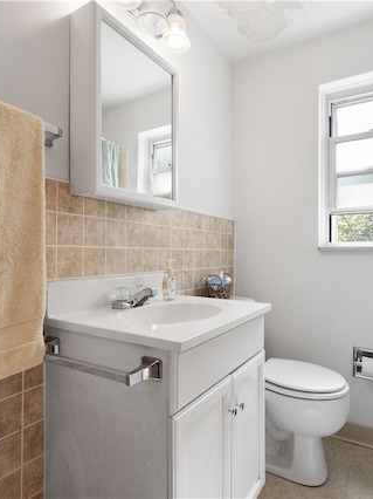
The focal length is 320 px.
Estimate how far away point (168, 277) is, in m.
1.478
